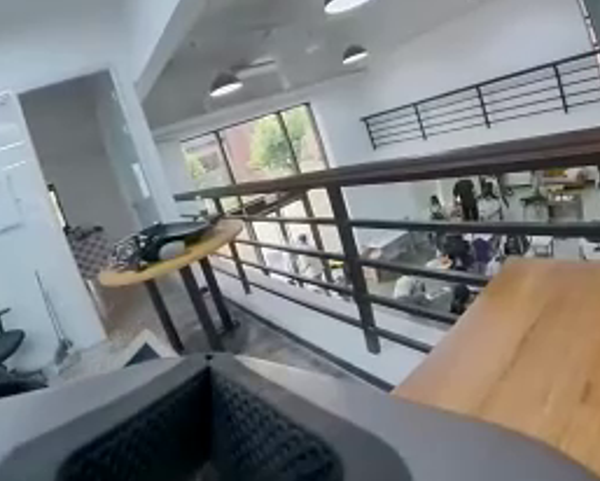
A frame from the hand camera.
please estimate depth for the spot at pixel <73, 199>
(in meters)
4.14 m
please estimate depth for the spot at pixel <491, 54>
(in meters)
5.41 m
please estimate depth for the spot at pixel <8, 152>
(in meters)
2.20 m
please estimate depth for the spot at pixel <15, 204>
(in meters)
2.27 m
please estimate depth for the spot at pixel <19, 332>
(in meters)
2.14 m
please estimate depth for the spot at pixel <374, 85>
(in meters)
7.36 m
